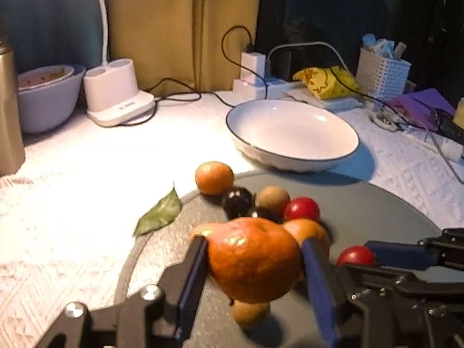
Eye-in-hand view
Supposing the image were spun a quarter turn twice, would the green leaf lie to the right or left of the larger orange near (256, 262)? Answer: Right
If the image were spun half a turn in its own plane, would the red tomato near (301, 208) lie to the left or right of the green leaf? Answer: Left
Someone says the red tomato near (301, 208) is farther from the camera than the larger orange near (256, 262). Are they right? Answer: Yes
